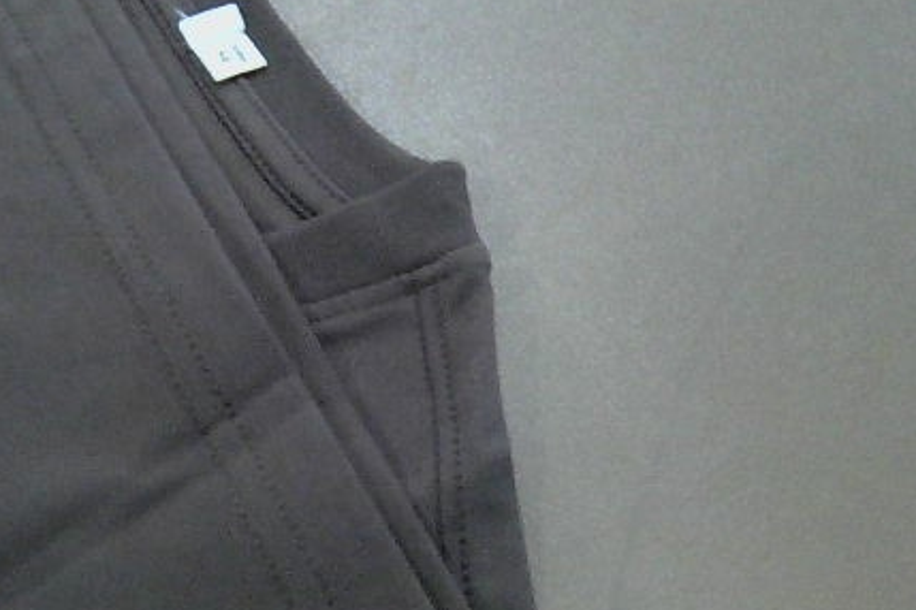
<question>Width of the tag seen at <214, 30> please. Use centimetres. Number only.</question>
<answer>1.2</answer>
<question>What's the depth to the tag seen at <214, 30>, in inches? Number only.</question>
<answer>8.3</answer>
